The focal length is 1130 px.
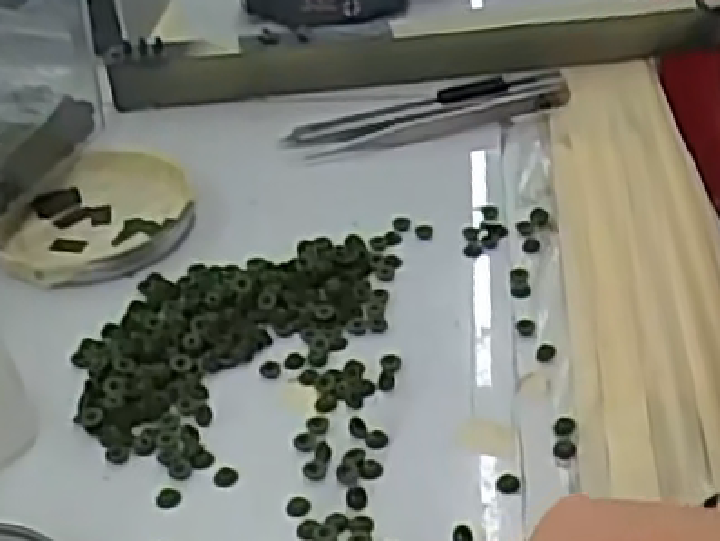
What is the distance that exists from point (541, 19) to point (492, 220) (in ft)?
0.44

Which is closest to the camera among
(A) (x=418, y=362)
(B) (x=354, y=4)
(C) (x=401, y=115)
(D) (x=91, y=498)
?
(D) (x=91, y=498)

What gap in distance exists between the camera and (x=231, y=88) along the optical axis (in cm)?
53.9

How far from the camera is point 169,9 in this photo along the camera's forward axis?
660mm

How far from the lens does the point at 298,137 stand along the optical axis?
50.9cm

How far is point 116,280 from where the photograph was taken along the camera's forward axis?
0.44 metres

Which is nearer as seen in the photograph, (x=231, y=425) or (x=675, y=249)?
(x=231, y=425)

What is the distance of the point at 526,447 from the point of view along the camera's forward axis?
0.35 metres

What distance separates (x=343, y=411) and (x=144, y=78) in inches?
9.00

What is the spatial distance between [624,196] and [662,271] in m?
0.06

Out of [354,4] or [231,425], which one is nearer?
[231,425]

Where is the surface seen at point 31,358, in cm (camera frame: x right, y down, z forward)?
(-10.6, 2.9, 38.7)

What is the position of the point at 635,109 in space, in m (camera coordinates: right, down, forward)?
(0.126, -0.074, 0.511)

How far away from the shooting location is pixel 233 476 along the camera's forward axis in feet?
1.16

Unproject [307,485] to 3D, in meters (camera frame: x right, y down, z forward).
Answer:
(-0.016, 0.065, 0.346)

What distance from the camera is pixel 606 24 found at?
536 millimetres

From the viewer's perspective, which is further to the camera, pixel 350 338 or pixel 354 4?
pixel 354 4

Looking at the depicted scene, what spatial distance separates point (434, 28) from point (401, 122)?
0.05 metres

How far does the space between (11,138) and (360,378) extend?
0.576 feet

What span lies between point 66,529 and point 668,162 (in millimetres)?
281

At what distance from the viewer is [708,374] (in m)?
0.36

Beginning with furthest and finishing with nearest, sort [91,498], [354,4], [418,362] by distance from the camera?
[354,4] → [418,362] → [91,498]

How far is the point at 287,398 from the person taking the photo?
1.243ft
